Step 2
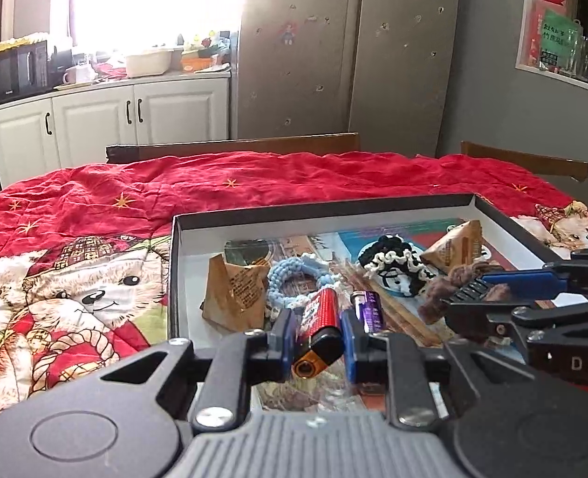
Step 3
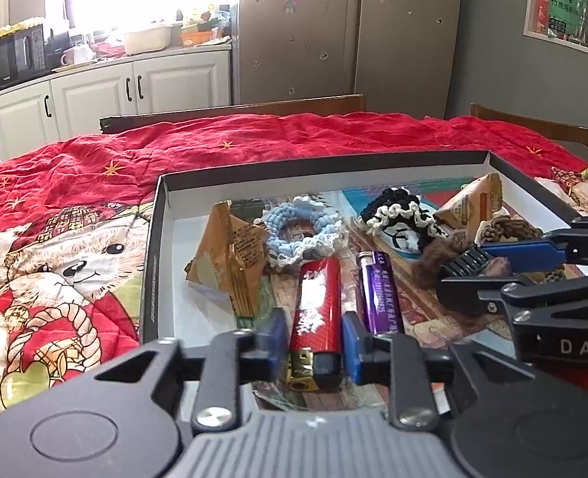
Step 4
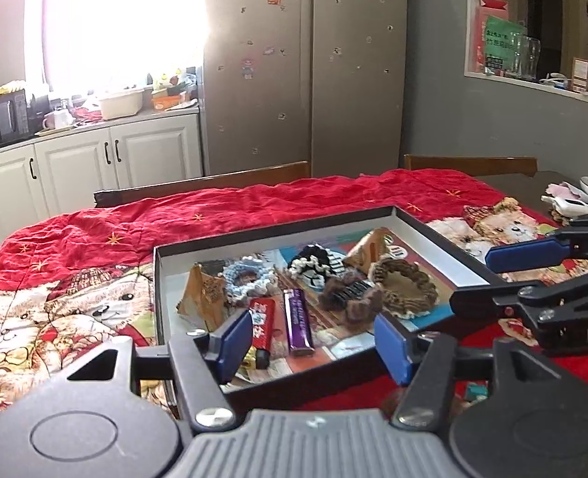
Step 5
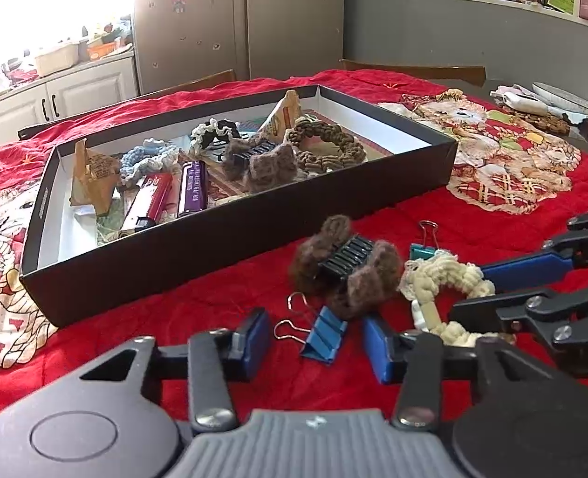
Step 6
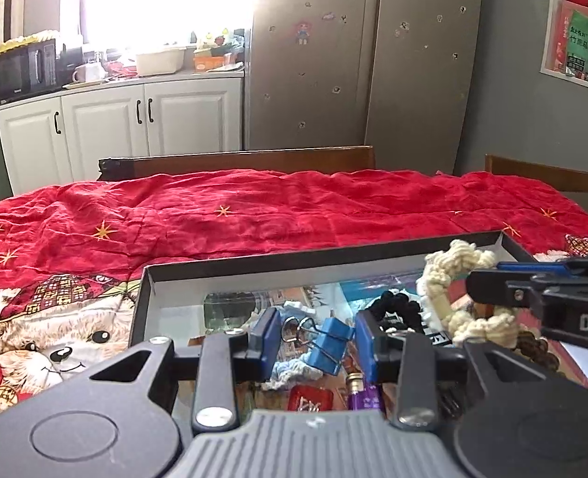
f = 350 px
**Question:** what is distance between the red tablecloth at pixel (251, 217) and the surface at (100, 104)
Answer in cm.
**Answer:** 145.1 cm

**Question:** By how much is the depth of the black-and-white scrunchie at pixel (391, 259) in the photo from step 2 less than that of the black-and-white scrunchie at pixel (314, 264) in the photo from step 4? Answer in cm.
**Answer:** 9.7 cm

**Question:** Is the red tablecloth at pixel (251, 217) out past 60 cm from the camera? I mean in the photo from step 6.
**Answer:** no

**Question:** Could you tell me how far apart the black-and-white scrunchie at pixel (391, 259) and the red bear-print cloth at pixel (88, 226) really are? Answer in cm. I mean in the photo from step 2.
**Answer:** 30.3 cm

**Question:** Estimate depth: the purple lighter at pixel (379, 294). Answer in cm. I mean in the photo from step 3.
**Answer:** 18.3 cm

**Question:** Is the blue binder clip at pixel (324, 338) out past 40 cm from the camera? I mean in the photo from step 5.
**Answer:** no

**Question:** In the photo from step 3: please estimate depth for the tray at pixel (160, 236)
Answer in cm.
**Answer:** 20.9 cm

